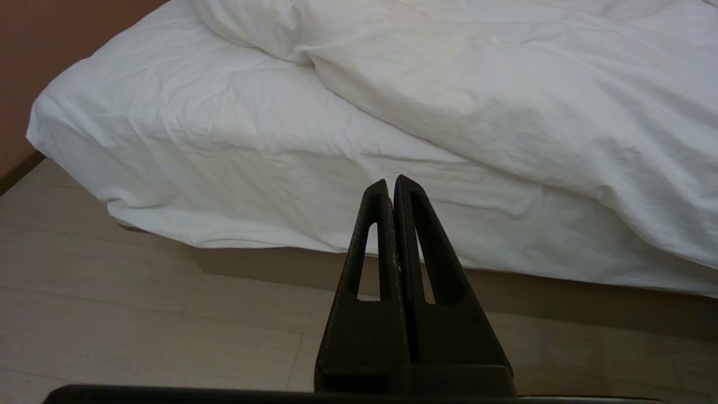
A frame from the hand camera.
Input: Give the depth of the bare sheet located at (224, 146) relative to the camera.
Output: 61.3 centimeters.
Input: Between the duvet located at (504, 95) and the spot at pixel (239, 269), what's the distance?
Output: 81.0 centimeters.
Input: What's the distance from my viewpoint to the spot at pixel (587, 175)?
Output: 47.8 centimeters.
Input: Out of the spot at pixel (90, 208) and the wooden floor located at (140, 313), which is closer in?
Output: The wooden floor located at (140, 313).
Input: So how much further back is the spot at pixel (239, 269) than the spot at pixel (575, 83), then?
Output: 53.1 centimeters.
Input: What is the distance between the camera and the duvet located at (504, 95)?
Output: 49.1 centimeters.
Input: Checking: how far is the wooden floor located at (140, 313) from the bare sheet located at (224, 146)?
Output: 64.0 centimeters.
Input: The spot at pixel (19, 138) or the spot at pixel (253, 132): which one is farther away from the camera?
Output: The spot at pixel (19, 138).
